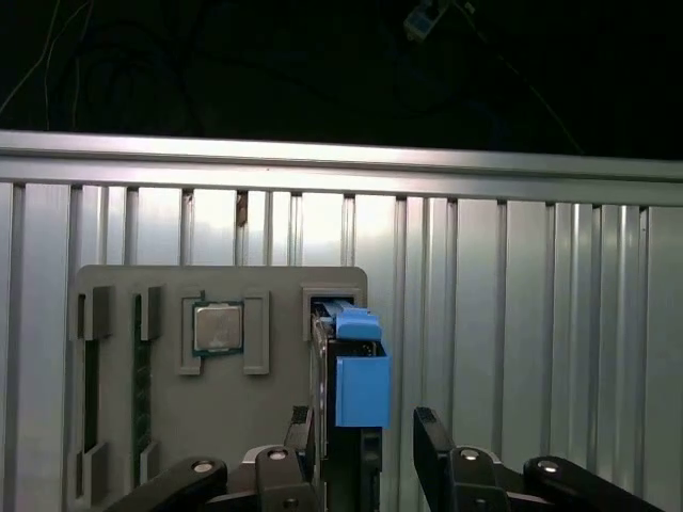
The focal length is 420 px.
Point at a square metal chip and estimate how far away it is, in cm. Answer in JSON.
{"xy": [216, 328], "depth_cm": 29.5}
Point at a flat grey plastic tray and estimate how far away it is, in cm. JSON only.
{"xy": [283, 289], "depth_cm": 30.7}
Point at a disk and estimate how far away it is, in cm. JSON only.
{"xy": [358, 378], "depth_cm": 15.7}
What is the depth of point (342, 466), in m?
0.161
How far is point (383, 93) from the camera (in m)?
1.122
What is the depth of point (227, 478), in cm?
10.6
